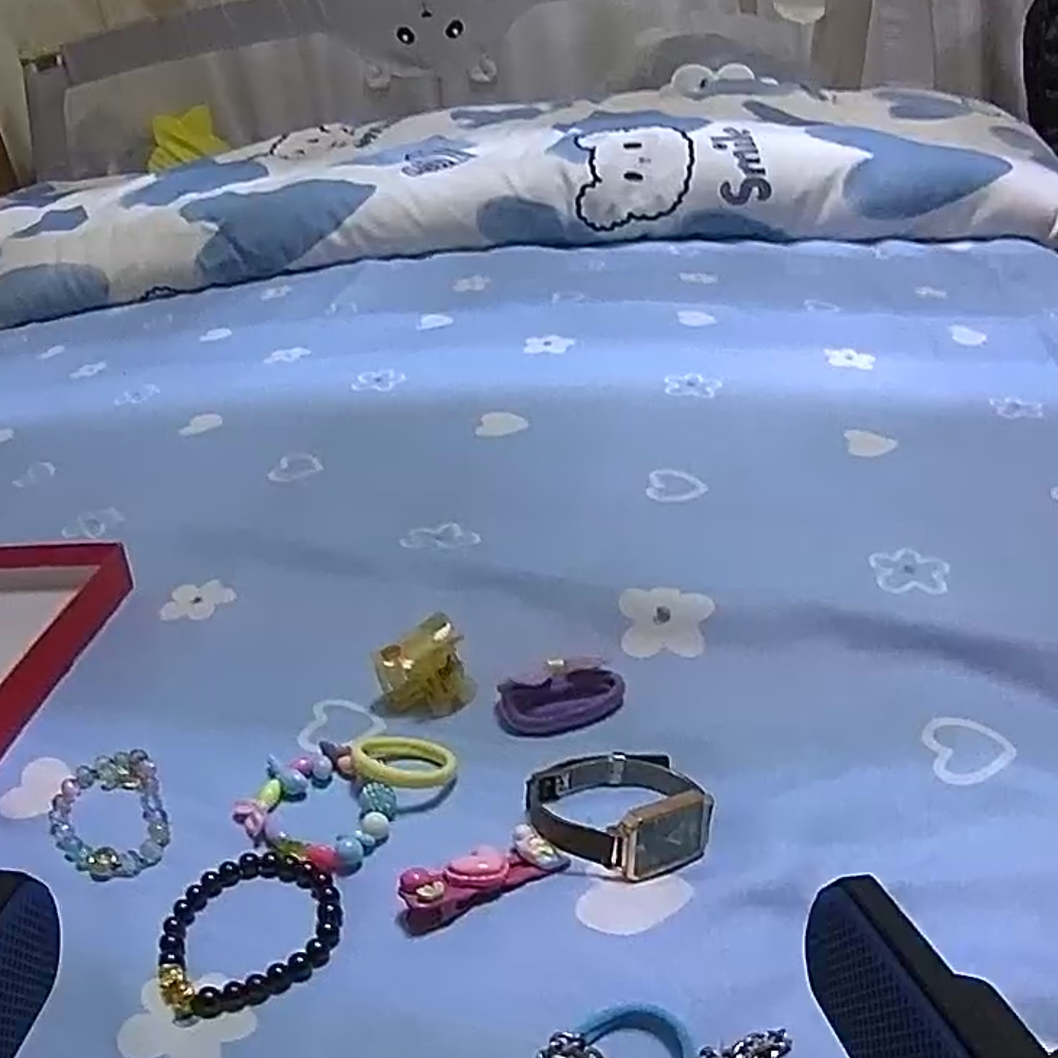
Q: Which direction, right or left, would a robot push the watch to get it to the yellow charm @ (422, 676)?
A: left
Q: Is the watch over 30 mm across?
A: yes
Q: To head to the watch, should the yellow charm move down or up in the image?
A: down
